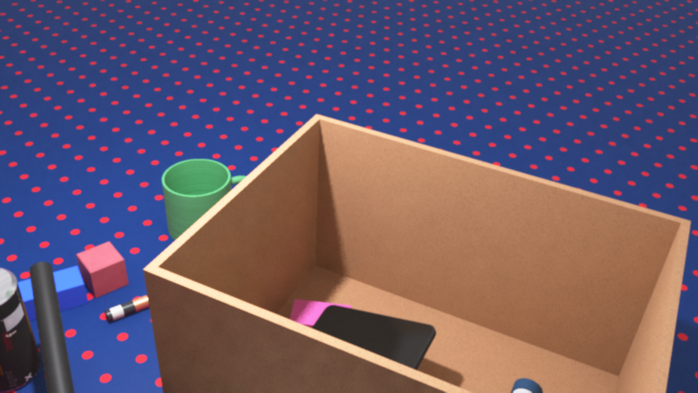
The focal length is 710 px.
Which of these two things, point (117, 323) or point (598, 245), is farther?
point (117, 323)

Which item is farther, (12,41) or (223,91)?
(12,41)

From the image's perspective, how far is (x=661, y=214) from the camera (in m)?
0.675

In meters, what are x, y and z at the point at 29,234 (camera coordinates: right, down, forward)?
(-0.426, 0.050, 0.946)

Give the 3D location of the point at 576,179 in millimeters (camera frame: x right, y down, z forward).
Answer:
(359, -26, 1117)

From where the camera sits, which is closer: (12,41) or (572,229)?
(572,229)

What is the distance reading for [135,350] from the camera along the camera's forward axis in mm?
792

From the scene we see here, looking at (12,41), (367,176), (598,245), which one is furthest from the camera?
(12,41)

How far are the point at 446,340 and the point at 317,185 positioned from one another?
0.236m

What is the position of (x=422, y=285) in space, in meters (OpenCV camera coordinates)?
(0.089, 0.106, 0.852)

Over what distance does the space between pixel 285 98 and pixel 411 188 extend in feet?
1.850

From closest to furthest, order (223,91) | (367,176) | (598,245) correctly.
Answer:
(598,245), (367,176), (223,91)

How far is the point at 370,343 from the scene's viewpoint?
74.8 centimetres

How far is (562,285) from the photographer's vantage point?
76.2cm

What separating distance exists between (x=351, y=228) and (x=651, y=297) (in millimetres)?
339

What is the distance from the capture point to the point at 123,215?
0.989 meters

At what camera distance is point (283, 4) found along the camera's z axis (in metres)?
1.668

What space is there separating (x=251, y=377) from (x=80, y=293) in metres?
0.342

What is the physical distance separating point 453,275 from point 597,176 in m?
0.428

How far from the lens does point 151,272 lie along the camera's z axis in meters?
0.575

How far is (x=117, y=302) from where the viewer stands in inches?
33.50

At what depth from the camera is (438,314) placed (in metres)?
0.856

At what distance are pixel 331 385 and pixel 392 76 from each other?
92.4cm
